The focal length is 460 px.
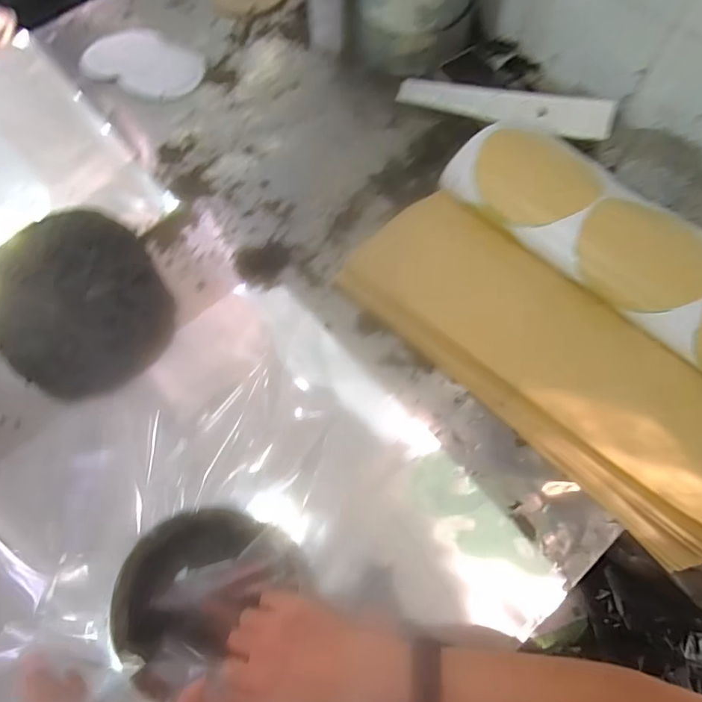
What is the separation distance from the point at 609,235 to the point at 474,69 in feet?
1.45

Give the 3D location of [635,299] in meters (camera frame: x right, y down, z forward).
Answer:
(0.322, -0.053, 0.542)

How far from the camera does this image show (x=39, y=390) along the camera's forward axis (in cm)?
52.2

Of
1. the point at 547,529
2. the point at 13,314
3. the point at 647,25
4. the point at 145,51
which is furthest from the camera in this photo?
the point at 145,51

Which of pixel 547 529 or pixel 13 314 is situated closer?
pixel 547 529

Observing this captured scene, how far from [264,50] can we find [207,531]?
2.527ft

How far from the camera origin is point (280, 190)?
0.68 m

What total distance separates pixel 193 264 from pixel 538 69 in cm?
61.7

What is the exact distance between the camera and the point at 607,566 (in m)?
0.81

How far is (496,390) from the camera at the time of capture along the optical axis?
0.51m

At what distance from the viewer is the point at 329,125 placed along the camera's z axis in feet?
2.43

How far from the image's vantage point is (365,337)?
556mm

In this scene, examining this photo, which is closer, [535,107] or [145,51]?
[535,107]

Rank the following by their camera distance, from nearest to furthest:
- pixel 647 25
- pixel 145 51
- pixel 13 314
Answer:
pixel 13 314, pixel 647 25, pixel 145 51

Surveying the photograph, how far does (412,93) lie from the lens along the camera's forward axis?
2.441 feet

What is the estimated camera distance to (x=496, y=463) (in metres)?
0.49

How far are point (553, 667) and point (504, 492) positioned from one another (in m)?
0.17

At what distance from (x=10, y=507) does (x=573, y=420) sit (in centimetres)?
60.9

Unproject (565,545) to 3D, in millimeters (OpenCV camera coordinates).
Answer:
(215, 198, 449)

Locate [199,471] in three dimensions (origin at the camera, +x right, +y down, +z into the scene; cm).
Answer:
(-14.5, 11.8, 42.7)

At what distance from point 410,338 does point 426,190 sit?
23.7 centimetres

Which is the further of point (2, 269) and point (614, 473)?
point (2, 269)

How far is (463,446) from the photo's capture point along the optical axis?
49.3cm
